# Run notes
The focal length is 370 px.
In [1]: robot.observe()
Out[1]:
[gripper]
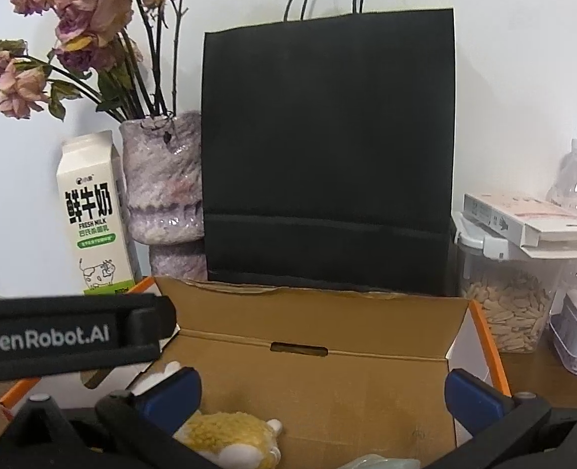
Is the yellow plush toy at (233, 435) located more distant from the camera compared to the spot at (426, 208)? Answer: No.
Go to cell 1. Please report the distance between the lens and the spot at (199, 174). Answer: 16.1 inches.
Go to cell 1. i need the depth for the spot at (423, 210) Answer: 12.2 inches.
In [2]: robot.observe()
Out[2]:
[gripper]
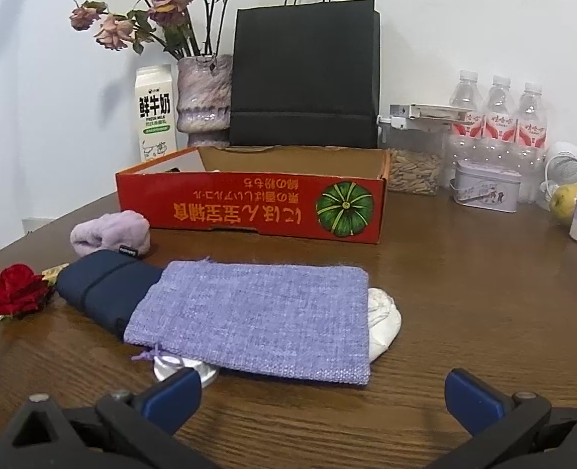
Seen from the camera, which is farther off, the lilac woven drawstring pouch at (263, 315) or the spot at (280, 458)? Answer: The lilac woven drawstring pouch at (263, 315).
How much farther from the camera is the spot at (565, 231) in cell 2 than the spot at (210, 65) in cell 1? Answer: 3.5 inches.
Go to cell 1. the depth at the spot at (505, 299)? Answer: 12.2 inches.
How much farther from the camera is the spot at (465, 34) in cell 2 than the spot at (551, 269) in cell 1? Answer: 10.8 inches.
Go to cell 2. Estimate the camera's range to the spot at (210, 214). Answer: 16.5 inches.
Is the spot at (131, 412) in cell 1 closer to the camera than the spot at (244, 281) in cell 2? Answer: Yes.
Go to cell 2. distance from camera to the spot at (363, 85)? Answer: 21.6 inches.
